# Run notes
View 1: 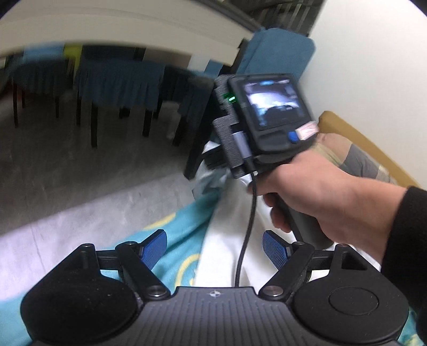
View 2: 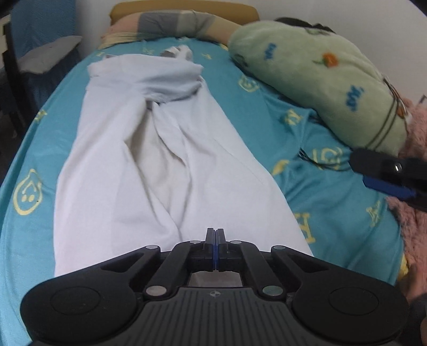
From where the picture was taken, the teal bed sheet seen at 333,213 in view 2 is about 27 cm away.
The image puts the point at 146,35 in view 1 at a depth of 36 cm.
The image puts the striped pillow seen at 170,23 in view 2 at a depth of 59 cm.
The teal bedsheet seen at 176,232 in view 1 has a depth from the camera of 24 cm.
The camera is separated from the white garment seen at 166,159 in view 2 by 25 cm.
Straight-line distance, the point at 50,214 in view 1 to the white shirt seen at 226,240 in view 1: 72 cm.
